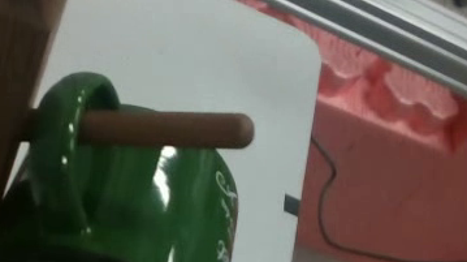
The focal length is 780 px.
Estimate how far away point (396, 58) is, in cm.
99.2
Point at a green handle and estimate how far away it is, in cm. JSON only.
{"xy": [81, 91], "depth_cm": 21.7}
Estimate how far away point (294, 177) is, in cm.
63.3
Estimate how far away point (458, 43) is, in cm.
95.7
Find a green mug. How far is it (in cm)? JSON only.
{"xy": [104, 254], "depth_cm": 20.9}
